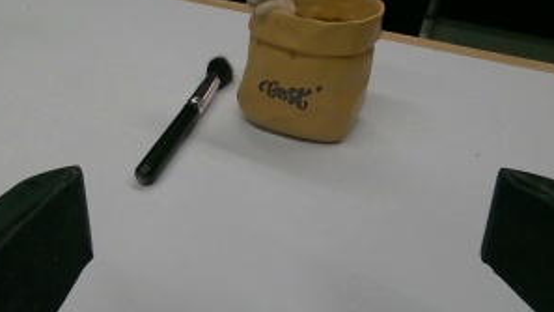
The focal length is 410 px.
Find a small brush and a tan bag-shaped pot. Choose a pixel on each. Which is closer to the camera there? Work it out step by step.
Small brush: pixel (219, 79), depth ≈ 31.0 cm
Tan bag-shaped pot: pixel (301, 94), depth ≈ 23.6 cm
Comparison: 23.6 < 31.0
Closer to the camera: tan bag-shaped pot
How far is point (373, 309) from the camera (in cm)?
16.2
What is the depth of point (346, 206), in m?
0.21
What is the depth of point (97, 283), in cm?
16.9
